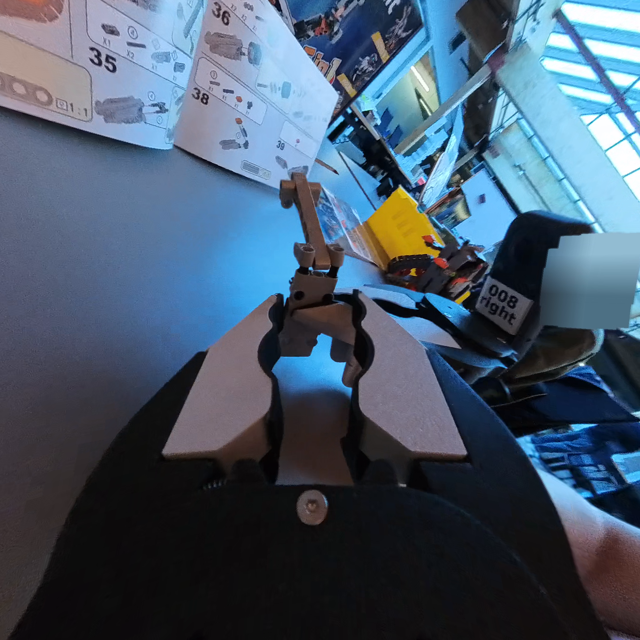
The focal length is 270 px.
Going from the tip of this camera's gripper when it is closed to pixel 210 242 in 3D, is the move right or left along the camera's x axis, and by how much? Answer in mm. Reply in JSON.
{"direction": "left", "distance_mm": 84}

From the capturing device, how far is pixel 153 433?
0.221ft

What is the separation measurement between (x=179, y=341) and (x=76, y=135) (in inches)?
5.63

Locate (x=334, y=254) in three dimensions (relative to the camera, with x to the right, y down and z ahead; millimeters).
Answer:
(7, -32, 132)

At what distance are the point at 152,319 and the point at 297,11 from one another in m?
0.28

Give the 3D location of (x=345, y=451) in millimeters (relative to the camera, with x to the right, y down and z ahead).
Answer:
(20, 99, 203)

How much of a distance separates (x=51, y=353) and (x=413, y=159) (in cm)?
571.6

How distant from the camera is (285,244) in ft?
0.97

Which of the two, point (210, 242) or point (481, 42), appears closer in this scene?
point (210, 242)

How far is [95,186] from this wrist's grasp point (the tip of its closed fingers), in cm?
14.6

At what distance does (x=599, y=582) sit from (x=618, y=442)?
507.4 centimetres

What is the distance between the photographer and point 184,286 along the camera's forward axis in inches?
6.69

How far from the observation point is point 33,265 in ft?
0.38

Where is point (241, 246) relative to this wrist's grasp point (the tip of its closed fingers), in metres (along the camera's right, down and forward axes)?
(-0.068, -0.050, 0.081)

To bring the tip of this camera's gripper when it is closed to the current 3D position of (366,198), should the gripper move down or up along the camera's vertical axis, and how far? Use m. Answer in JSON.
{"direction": "up", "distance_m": 0.346}

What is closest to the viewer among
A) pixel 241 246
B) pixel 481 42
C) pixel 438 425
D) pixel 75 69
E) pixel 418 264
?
pixel 438 425

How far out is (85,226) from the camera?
141 mm

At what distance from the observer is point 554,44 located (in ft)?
15.75

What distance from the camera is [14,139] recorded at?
0.445ft

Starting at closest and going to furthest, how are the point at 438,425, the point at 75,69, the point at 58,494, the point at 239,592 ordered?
the point at 239,592, the point at 438,425, the point at 58,494, the point at 75,69

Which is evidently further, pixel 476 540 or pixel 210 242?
pixel 210 242

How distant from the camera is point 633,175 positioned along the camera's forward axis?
186.38 inches

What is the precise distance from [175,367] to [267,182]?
25.7 centimetres

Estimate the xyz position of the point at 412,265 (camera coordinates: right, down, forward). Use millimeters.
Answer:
(181, -107, 524)

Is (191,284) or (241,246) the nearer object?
(191,284)

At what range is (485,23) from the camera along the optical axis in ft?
15.22

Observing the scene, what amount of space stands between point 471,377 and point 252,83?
0.965 feet
